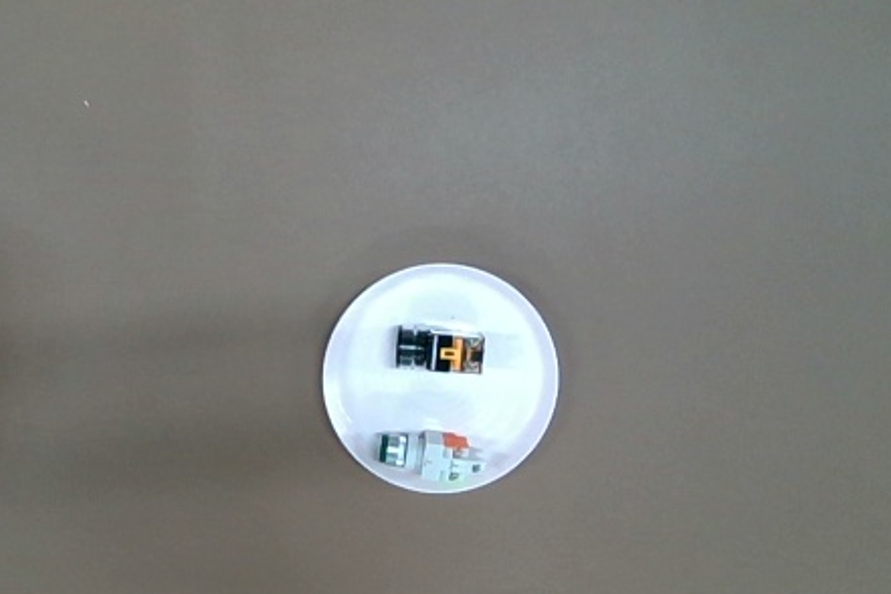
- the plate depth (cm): 63
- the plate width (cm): 19
